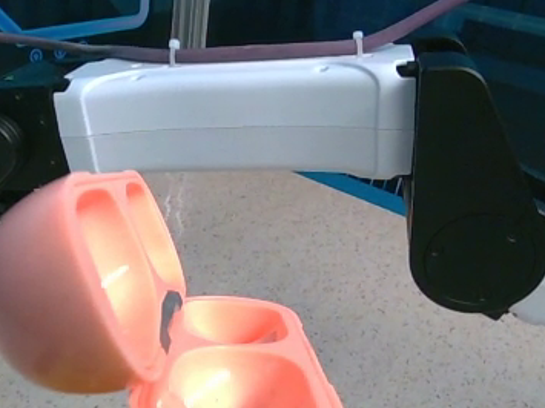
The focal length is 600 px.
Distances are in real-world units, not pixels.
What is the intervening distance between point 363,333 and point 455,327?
0.307ft

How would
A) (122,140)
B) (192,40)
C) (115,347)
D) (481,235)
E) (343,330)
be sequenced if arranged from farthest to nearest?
(192,40) > (343,330) > (122,140) > (481,235) > (115,347)

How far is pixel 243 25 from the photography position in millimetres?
869

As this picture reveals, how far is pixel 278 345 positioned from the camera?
7.6 centimetres

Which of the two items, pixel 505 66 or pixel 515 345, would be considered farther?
pixel 505 66

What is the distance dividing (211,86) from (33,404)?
26.7 centimetres

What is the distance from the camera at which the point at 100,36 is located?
78.4 centimetres

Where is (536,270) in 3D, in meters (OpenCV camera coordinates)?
(0.124, 0.032, 0.291)

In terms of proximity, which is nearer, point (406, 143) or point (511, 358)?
point (406, 143)

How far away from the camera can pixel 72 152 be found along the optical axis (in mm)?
309

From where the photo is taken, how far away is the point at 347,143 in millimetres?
294

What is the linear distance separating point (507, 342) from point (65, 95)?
1.471 ft

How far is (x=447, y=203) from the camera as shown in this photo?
0.280m

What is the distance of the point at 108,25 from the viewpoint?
31.02 inches

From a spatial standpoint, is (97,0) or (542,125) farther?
(97,0)

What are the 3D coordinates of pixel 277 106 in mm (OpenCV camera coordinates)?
(2, -46, 292)

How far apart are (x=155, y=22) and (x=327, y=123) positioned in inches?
25.18

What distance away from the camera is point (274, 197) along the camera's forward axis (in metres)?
0.749

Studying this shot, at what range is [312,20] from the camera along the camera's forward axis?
812 mm

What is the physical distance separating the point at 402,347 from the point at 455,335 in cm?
6.0

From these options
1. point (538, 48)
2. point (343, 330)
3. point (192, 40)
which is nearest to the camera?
point (343, 330)

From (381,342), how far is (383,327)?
0.076 feet

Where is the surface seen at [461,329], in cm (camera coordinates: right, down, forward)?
(17.4, 11.7, 56.4)
